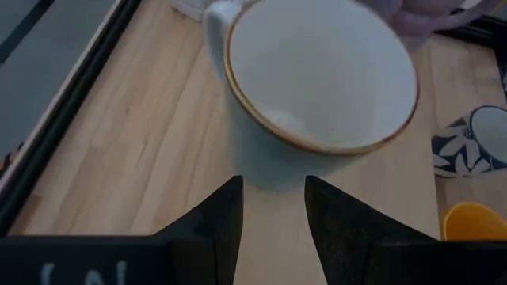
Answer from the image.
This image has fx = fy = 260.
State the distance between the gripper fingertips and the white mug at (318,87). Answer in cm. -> I estimate 4.8 centimetres.
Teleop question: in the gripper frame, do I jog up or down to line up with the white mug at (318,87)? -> Move the gripper up.
